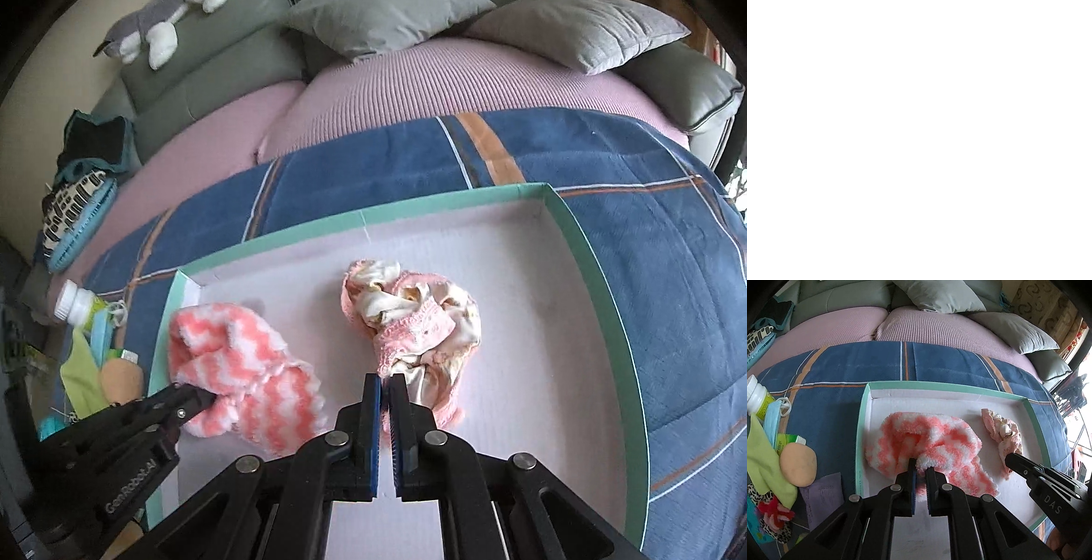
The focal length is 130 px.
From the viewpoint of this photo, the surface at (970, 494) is 117 mm away.
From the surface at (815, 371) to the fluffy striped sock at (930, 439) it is 244 mm.
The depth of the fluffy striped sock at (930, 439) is 105 mm.
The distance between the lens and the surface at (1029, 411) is 191 mm.
